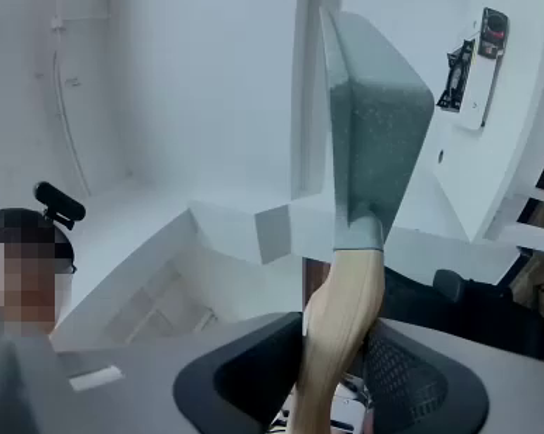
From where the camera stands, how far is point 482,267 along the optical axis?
2.561ft

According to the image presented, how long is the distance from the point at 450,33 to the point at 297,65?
0.72 m

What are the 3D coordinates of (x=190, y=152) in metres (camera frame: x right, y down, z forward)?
(-0.547, -0.416, 1.407)

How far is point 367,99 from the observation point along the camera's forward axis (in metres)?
0.06

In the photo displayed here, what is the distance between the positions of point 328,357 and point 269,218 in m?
1.12

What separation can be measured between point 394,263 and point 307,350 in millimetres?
1198

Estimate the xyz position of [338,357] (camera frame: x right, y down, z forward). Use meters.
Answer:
(0.027, 0.066, 0.085)

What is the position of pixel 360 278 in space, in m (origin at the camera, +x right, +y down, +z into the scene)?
(0.037, 0.027, 0.084)

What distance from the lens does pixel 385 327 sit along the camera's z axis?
0.08m

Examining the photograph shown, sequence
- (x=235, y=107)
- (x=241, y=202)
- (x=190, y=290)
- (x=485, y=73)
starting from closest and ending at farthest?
(x=485, y=73) → (x=235, y=107) → (x=241, y=202) → (x=190, y=290)

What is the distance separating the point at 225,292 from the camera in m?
2.46

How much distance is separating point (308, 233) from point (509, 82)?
1.15 m

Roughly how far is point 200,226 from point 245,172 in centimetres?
51.0

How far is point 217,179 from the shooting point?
4.640 feet

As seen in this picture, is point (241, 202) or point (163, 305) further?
point (163, 305)

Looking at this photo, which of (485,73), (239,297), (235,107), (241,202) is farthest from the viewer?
(239,297)

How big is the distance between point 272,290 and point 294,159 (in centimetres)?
130.2

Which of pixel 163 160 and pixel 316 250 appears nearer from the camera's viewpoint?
pixel 316 250

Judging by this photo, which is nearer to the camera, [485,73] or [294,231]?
[485,73]

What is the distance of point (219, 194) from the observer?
1359mm

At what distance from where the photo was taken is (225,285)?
2350mm

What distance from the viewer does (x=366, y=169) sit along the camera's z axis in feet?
0.24

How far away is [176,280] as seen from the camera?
8.864ft
